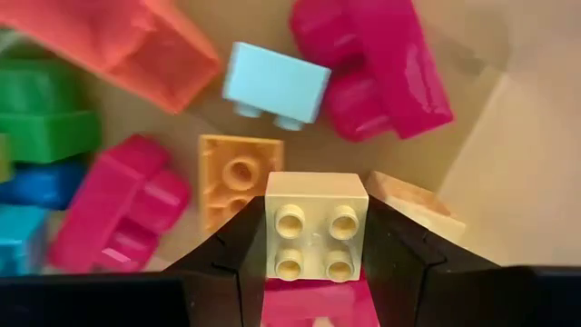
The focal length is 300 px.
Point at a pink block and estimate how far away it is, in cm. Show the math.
Pixel: (107, 237)
Opposite edges: (80, 189), (159, 237)
Apparent size = sqrt((159 - 80)**2 + (237 - 189)**2) = 92 px
True size ~ 4.0 cm
Distance from the camera = focal length * true size / apparent size = 300 * 4.0 / 92 = 13.0 cm
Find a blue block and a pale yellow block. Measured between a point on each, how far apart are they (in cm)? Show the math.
Blue block: pixel (275, 83), depth ~ 9.9 cm
Pale yellow block: pixel (318, 201), depth ~ 8.9 cm
Offset in the image plane ~ 4.0 cm
Depth offset = 9.9 - 8.9 = 1.0 cm
Total distance = sqrt(offset in the image plane**2 + depth offset**2) = sqrt(4.0**2 + 1.0**2) = 4.1 cm
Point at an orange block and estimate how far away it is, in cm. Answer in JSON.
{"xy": [130, 39], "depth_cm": 9.7}
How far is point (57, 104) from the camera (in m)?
0.122
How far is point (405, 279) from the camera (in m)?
0.069
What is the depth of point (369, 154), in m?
0.137
